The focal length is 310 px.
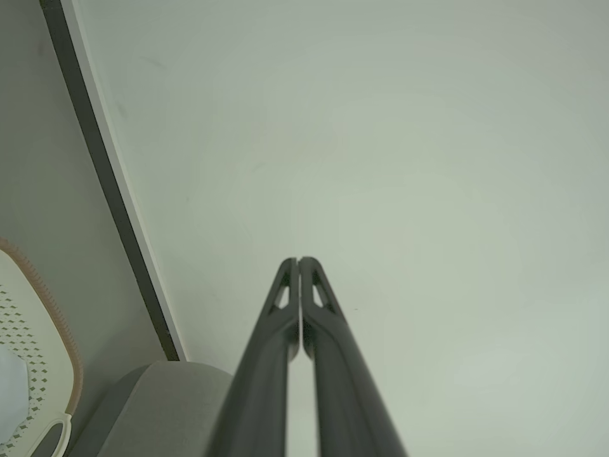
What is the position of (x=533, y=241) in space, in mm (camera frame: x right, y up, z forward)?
(544, -31, 742)

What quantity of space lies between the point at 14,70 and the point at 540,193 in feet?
3.41

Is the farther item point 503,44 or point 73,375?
point 503,44

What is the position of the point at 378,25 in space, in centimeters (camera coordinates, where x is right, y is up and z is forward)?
(13.0, 35.7, 55.7)

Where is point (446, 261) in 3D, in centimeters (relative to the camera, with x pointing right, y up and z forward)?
(34.9, -8.1, 77.2)

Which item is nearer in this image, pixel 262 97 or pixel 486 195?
pixel 262 97

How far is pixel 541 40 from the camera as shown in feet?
1.84

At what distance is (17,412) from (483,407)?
124.4 centimetres

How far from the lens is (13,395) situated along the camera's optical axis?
15.75 inches

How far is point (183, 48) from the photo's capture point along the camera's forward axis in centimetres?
57.4

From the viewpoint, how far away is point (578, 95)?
599mm

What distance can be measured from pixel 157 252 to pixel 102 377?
1.033ft

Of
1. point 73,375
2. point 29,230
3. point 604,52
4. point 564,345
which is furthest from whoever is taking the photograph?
point 564,345

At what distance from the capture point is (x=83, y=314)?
62.5 centimetres

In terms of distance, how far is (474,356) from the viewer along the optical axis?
91.7cm

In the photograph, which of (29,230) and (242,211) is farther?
(242,211)

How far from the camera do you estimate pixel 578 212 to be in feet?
2.32

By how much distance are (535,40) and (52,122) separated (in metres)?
0.90

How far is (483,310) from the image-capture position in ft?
2.75

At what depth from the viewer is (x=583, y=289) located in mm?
800

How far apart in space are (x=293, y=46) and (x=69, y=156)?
19.35 inches

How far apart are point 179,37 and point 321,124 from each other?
12.11 inches

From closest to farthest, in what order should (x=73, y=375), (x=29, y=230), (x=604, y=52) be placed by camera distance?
(x=73, y=375)
(x=29, y=230)
(x=604, y=52)
